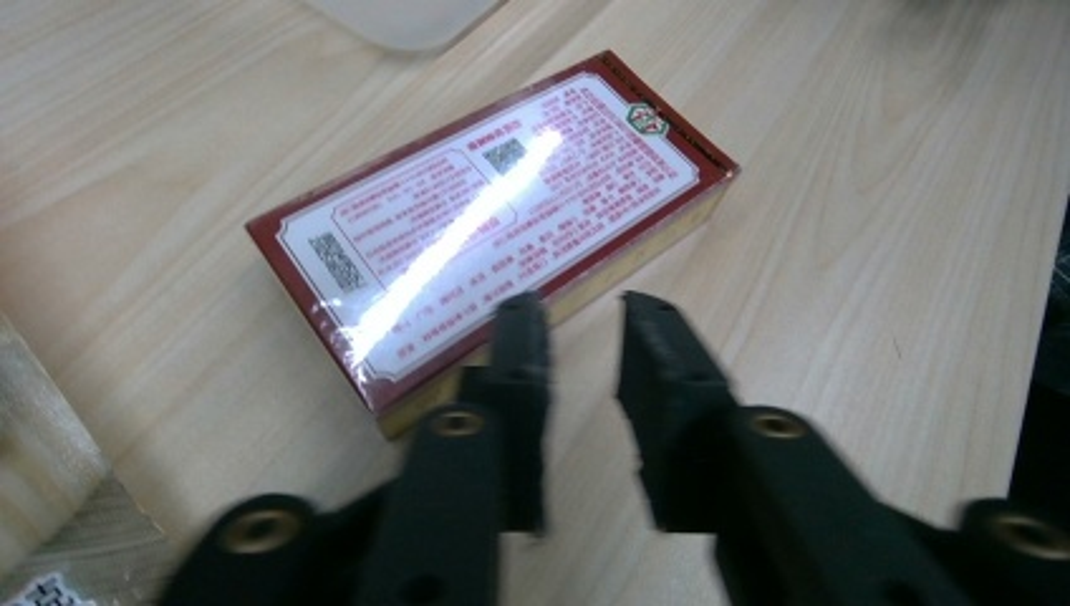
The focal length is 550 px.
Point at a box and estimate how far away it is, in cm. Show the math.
Position in the image: (548, 190)
Opposite edges: (441, 128), (568, 311)
Span in pixels = sqrt((568 - 441)^2 + (311 - 128)^2) = 223 px
Physical span: about 6.1 cm
Distance = focal length * physical span / span in pixels = 550 * 6.1 / 223 = 15.0 cm
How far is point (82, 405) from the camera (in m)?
0.13
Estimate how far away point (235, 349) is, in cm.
14.1
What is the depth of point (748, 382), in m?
0.15
